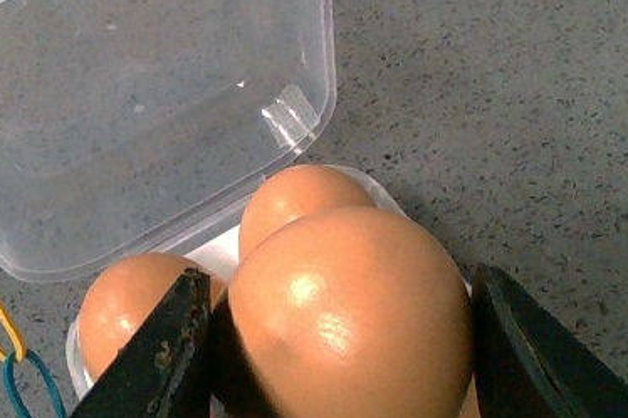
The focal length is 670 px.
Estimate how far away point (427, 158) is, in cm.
25.1
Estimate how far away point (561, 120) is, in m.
0.251
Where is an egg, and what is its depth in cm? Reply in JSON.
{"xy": [343, 321], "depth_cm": 8.7}
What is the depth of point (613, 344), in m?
0.195
